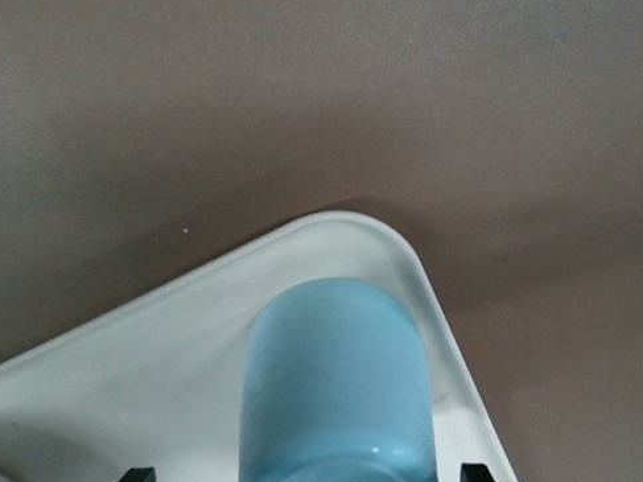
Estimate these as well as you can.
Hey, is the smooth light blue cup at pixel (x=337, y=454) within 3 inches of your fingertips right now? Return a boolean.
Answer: True
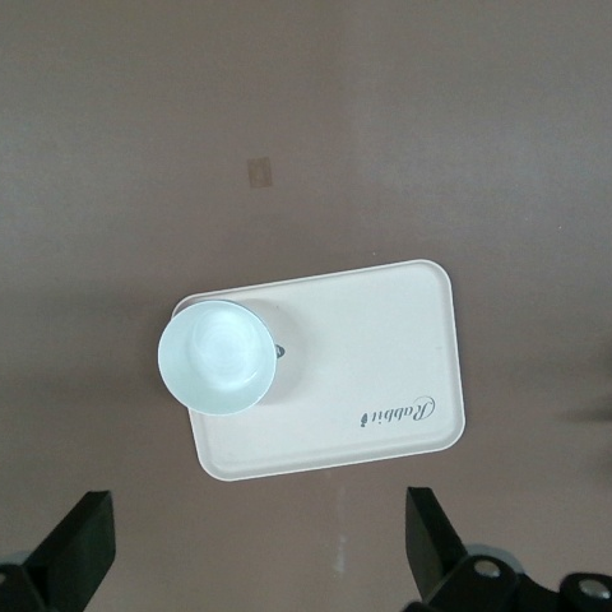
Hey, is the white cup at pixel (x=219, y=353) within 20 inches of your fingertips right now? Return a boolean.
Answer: True
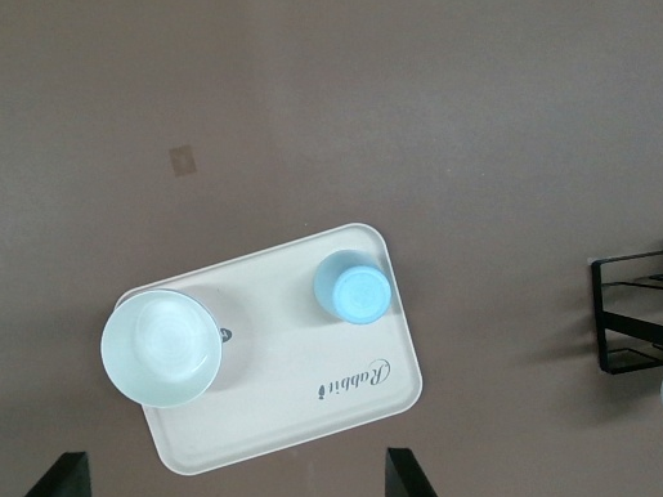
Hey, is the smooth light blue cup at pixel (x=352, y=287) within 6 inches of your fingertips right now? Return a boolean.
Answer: False
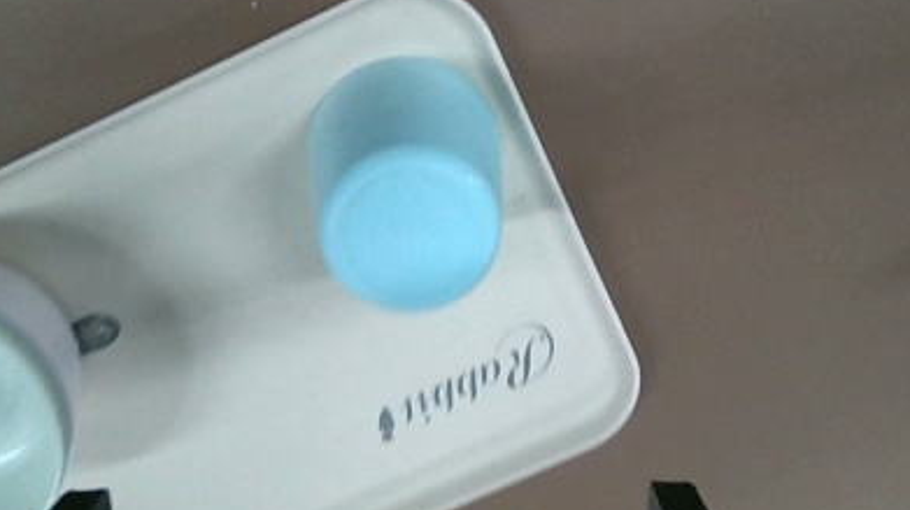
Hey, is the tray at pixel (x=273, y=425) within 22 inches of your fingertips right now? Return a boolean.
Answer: True
